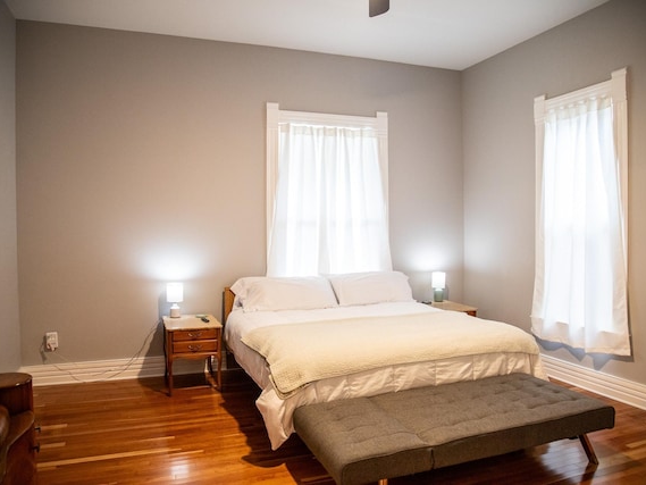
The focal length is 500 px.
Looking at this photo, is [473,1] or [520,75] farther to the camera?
[520,75]

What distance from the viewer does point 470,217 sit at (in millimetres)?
5213

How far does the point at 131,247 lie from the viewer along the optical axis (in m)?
4.22

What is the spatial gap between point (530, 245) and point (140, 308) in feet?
11.4

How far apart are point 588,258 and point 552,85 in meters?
1.49

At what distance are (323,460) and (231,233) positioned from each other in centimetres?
266

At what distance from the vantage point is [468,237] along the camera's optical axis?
524cm

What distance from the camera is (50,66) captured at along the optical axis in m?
4.01

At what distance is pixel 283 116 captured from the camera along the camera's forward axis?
458cm

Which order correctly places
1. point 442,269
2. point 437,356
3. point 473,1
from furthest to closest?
point 442,269, point 473,1, point 437,356

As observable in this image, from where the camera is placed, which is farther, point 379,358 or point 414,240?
point 414,240

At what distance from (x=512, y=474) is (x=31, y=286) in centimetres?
374

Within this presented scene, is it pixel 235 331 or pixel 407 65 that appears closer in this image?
pixel 235 331

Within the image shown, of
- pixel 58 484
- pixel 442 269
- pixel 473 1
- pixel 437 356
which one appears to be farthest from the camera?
pixel 442 269

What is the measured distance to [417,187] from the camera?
16.8ft

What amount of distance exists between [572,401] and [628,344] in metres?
1.25

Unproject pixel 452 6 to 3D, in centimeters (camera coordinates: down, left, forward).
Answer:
(-178, -97, 373)

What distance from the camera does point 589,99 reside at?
3.78 m

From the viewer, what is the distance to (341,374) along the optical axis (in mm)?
2674

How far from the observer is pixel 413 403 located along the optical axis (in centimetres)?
258

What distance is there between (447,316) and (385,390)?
105 cm

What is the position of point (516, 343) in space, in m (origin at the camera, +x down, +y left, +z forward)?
(0.63, -1.20, 3.09)

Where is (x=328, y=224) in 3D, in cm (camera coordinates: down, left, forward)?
(-17, -5, 472)
